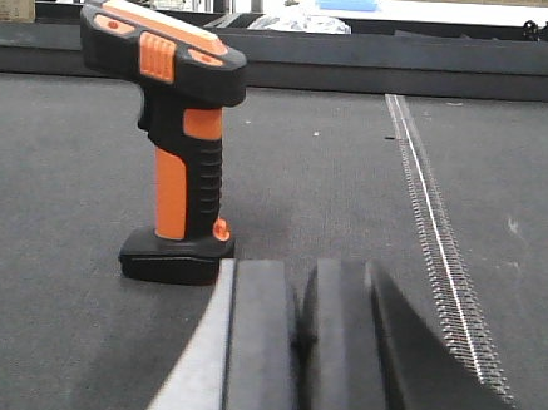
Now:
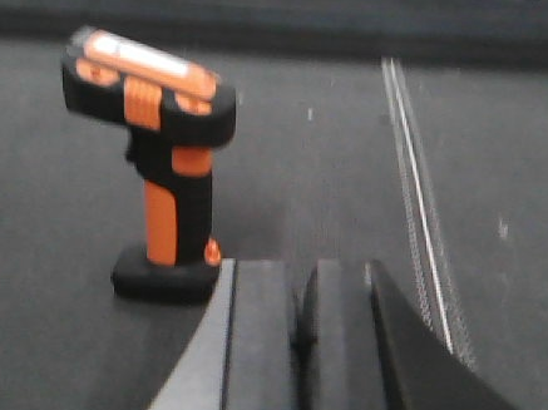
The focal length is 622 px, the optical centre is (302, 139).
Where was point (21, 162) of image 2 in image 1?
[31, 168]
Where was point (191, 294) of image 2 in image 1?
[199, 270]
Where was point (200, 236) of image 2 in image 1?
[209, 209]
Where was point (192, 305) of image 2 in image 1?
[200, 285]
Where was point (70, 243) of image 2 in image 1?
[77, 233]
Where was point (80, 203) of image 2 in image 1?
[88, 201]
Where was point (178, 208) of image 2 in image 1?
[188, 178]
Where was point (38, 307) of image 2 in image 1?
[43, 285]
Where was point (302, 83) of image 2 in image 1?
[308, 110]
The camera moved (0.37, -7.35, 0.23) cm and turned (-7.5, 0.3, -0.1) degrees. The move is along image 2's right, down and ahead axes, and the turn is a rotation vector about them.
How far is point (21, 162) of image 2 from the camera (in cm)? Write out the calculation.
Match in image 1: (31, 168)
Lens distortion: small
With the camera's turn undone = (31, 168) rotated by (7.5, -0.3, 0.1) degrees = (26, 86)
Disparity in y = 86 − 162 = -76 px
Pixels from centre = 86 − 139 = -53 px
Depth = (focal length × move down − pixels from centre × move ahead) / disparity = (622 × (-7.35) − (-53) × 0.23) / (-76) = (-4571.7 − (-12.19)) / (-76) = -4559.51 / (-76) = 60.0 cm
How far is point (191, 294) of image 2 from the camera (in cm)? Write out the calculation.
Match in image 1: (199, 270)
Lens distortion: small
With the camera's turn undone = (199, 270) rotated by (7.5, -0.3, 0.1) degrees = (197, 187)
Disparity in y = 187 − 294 = -107 px
Pixels from centre = 187 − 139 = 48 px
Depth = (focal length × move down − pixels from centre × move ahead) / disparity = (622 × (-7.35) − 48 × 0.23) / (-107) = (-4571.7 − 11.04) / (-107) = -4582.74 / (-107) = 42.8 cm
